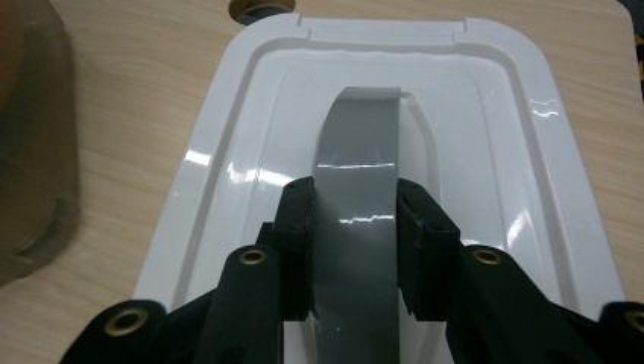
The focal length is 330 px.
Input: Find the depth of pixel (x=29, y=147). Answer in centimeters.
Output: Roughly 18.2cm.
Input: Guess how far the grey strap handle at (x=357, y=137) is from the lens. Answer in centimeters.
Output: Its depth is about 10.3cm.
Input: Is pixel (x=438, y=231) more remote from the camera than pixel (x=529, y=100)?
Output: No
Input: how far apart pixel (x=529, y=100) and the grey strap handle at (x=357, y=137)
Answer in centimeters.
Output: About 12.5cm apart.
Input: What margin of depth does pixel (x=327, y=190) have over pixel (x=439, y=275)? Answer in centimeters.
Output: 2.0cm behind.
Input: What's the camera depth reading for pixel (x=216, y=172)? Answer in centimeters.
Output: 16.5cm.
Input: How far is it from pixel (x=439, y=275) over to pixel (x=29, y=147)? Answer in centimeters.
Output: Roughly 22.1cm.
